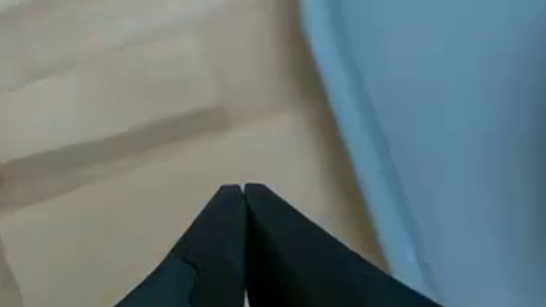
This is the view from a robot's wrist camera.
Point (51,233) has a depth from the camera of 20.8 cm.
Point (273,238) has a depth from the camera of 8.1 cm.
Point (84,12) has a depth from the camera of 20.3 cm.
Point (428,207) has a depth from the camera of 23.9 cm.
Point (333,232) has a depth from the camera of 23.3 cm.
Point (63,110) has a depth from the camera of 20.4 cm.
